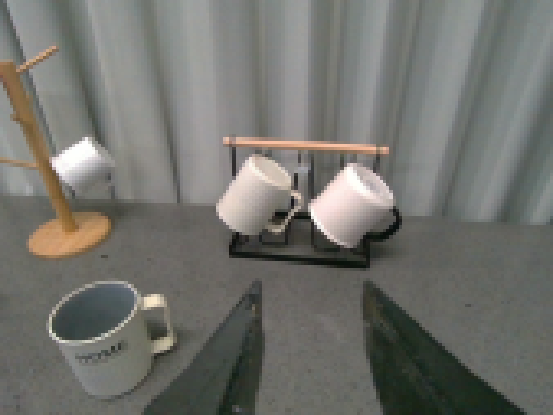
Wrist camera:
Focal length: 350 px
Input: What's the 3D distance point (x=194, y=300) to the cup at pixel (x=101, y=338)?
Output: 179 mm
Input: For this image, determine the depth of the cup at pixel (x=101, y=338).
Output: 306 mm
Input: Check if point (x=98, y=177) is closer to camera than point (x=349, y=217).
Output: Nope
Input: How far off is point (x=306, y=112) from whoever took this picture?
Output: 596 mm
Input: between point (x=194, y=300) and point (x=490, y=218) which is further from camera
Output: Point (x=490, y=218)
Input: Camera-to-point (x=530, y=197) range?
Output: 648 mm
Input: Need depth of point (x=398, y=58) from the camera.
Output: 568 mm
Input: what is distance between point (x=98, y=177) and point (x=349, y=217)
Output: 405 mm
